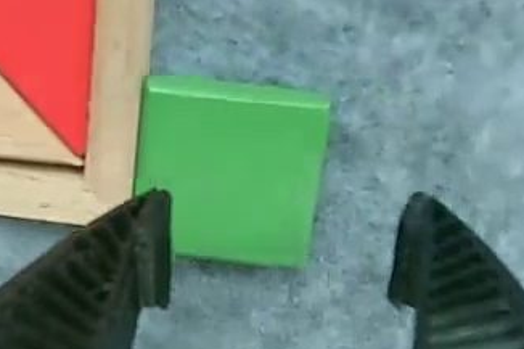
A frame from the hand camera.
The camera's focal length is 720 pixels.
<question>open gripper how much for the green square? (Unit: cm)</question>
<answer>3.4 cm</answer>
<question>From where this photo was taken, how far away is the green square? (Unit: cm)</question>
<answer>13.5 cm</answer>
